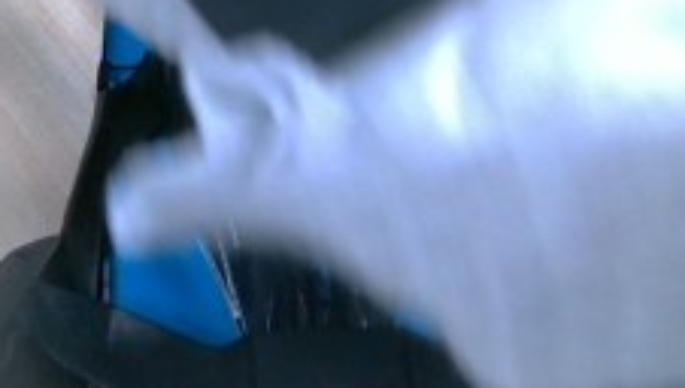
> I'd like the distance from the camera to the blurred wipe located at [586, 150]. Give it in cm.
Approximately 6.5 centimeters.
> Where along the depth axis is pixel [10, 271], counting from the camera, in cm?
Approximately 7.7 centimeters.
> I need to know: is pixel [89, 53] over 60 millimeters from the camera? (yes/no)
Yes.
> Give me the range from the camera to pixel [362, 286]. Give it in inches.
Approximately 2.6 inches.
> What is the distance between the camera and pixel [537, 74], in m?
Approximately 0.065 meters.
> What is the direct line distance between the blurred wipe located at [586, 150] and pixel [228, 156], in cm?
Approximately 3.3 centimeters.
